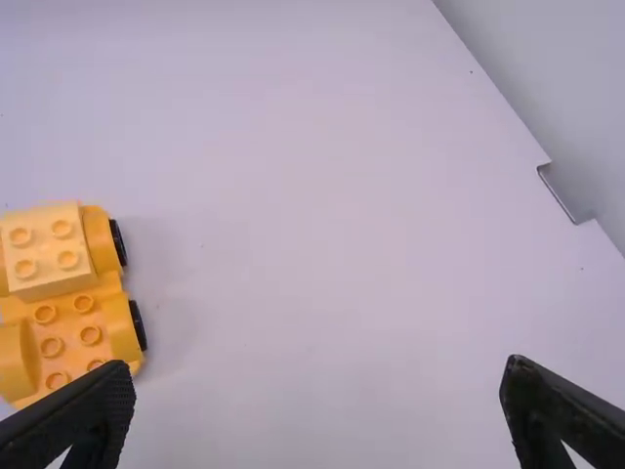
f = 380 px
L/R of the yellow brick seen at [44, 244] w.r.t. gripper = left
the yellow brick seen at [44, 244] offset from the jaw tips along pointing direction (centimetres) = 8.4
